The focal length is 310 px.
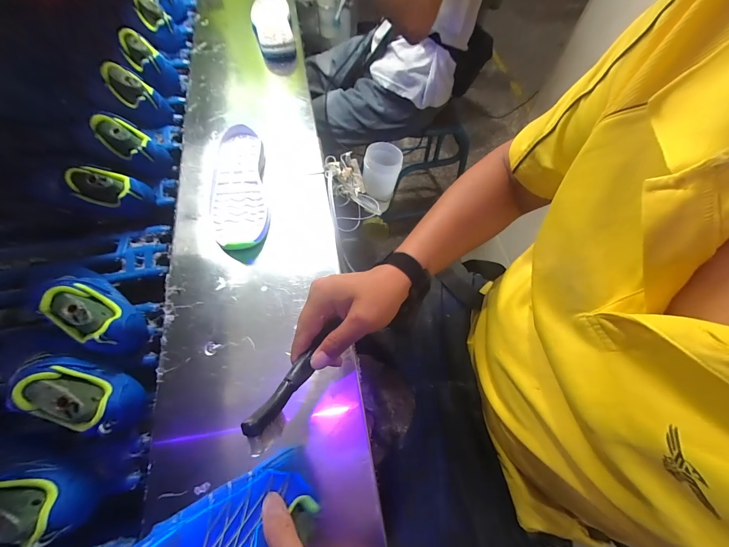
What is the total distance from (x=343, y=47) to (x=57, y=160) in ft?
2.431

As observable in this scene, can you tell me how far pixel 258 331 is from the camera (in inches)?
15.67

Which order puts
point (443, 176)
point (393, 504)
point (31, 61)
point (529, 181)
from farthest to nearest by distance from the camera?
point (443, 176)
point (31, 61)
point (393, 504)
point (529, 181)

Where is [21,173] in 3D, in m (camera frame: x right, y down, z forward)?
(-0.598, -0.174, 0.534)

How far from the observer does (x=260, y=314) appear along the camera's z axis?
0.409 m

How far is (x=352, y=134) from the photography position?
0.845 m

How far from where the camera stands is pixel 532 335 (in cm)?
30.6

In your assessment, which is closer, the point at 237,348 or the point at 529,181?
the point at 529,181

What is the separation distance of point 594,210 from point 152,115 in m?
0.734

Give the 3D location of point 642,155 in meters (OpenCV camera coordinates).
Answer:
(0.191, -0.082, 0.211)

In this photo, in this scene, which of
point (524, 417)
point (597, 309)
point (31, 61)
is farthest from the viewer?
point (31, 61)

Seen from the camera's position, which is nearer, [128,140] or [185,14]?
[128,140]

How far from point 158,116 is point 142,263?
0.314 m

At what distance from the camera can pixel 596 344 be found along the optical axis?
238 millimetres

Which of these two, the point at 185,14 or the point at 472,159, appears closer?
the point at 185,14

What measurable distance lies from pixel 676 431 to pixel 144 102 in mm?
816

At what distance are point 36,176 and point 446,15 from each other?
790 mm

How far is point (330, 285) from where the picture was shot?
0.290 m

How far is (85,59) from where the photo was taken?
27.81 inches

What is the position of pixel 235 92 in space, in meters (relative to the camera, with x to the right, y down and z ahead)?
(-0.256, -0.359, 0.606)

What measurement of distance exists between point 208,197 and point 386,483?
0.522 meters

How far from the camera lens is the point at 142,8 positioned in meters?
0.660

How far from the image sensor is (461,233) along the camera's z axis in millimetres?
369
